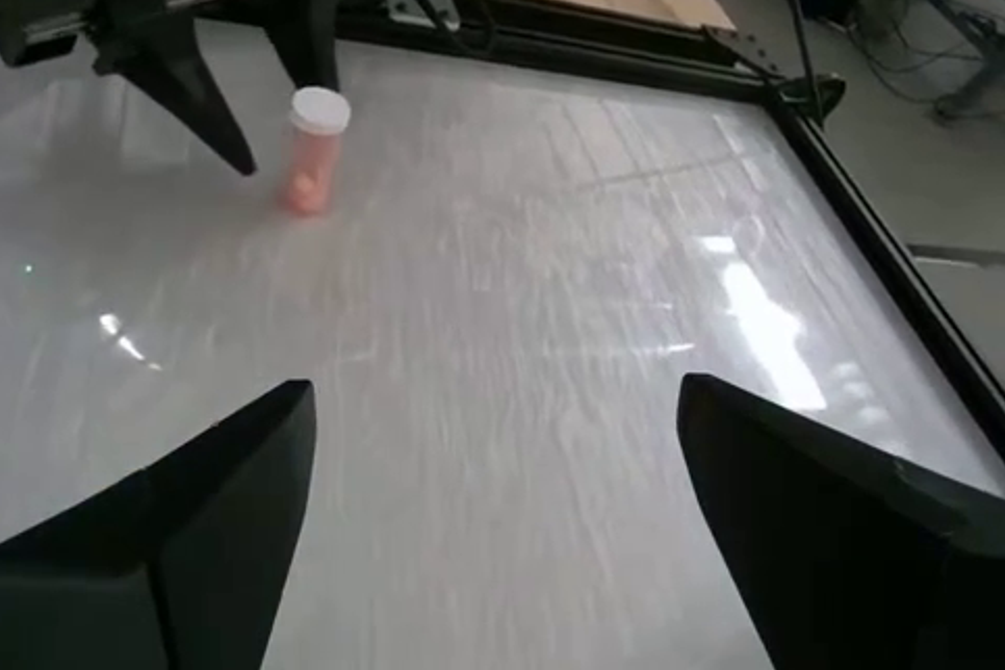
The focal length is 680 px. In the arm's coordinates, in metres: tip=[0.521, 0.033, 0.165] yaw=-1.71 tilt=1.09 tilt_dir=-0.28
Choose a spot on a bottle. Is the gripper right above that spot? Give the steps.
Bottle: pixel (319, 107)
Where the gripper would land: (354, 660)
Error right in the picture ≈ -0.047 m
Error up in the picture ≈ 0.210 m
Picture right, in the arm's axes = (cos(yaw), sin(yaw)) = (cos(-1.71), sin(-1.71)) = (-0.139, -0.990)
Picture up, in the arm's axes = (-sin(yaw), cos(yaw)) = (0.990, -0.139)
Move = error right · picture right + error up · picture up = -0.047 · (-0.139, -0.990) + 0.210 · (0.990, -0.139) = (0.214, 0.017) m
Goal = tip + move = (0.521, 0.033) + (0.214, 0.017) = (0.735, 0.050) m
Distance to move = √(0.214² + 0.017²) = 0.215 m
Lined up (within 0.02 m)? 0.215 ≥ 0.02, so no
